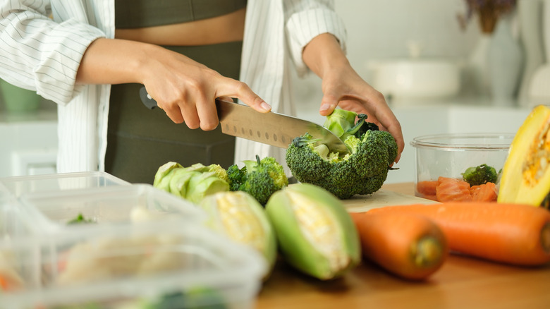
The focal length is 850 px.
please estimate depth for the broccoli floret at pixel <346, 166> 107.0 centimeters
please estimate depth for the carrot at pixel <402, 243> 79.8 centimeters
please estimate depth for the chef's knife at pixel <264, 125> 114.5 centimeters
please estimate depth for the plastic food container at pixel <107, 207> 85.1 centimeters
